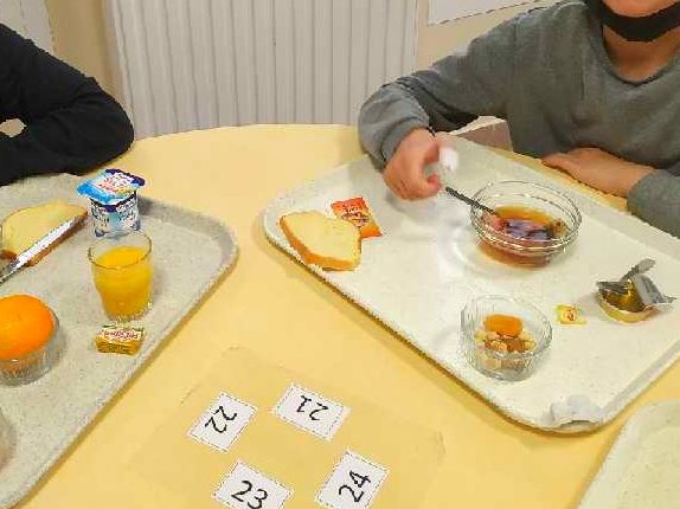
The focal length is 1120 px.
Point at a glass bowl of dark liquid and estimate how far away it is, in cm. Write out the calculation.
Position in the image: (524, 223)
Opposite edges: (472, 216), (577, 229)
Span in pixels = √((577 − 472)² + (229 − 216)²) = 106 px
Physical span ≈ 11.3 cm
Distance = focal length × physical span ÷ span in pixels = 1120 × 11.3 ÷ 106 = 119.4 cm
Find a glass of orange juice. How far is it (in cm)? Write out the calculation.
Position in the image: (123, 274)
Opposite edges: (120, 233), (126, 320)
Span in pixels = √((126 − 120)² + (320 − 233)²) = 87 px
Physical span ≈ 8.6 cm
Distance = focal length × physical span ÷ span in pixels = 1120 × 8.6 ÷ 87 = 110.7 cm
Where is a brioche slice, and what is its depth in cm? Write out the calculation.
Position in the image: (34, 225)
Opposite edges: (1, 242), (76, 205)
Span in pixels = √((76 − 1)² + (242 − 205)²) = 84 px
Physical span ≈ 9.1 cm
Distance = focal length × physical span ÷ span in pixels = 1120 × 9.1 ÷ 84 = 121.3 cm
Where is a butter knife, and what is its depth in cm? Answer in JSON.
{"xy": [5, 274], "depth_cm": 117.2}
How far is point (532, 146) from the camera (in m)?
1.44
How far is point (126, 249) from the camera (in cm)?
114.5
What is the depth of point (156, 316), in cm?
112.9
